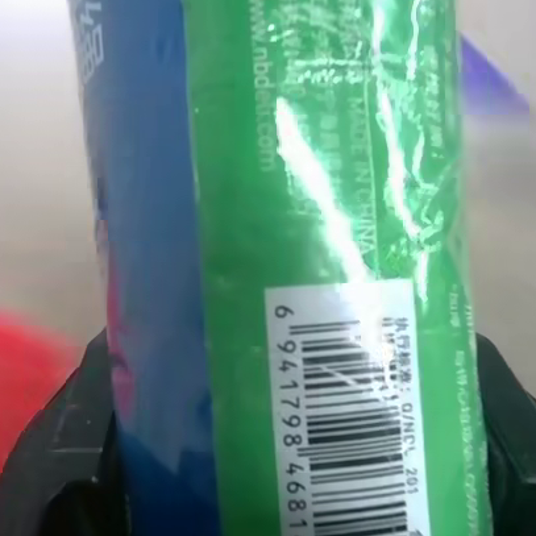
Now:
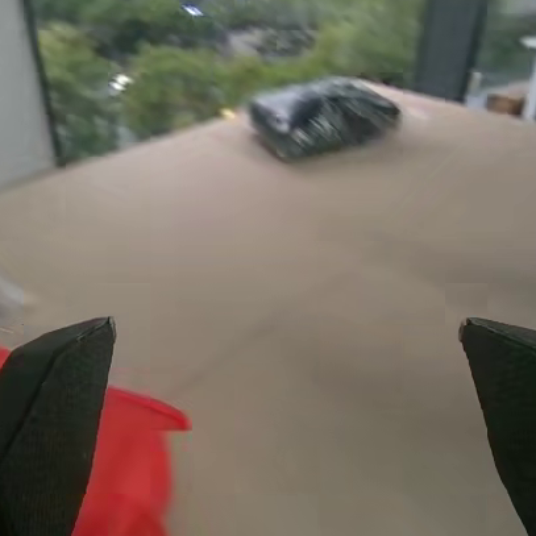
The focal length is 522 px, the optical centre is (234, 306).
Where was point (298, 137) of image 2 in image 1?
out of view
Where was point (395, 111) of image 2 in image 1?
out of view
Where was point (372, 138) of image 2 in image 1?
out of view
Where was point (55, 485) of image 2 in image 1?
on the gripper
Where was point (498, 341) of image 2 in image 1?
on the gripper
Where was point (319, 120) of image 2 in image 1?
out of view
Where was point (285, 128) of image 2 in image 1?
out of view
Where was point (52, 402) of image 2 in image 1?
on the gripper
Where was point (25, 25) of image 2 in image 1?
out of view
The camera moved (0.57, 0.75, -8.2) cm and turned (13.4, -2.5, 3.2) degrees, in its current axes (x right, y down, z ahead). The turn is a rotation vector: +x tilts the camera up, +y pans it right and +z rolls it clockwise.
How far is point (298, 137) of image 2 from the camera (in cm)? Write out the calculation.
In image 1: out of view, so can't triangulate
Estimated depth ≈ 56.6 cm
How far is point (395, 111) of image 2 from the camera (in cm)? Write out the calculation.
In image 1: out of view, so can't triangulate
Estimated depth ≈ 61.8 cm
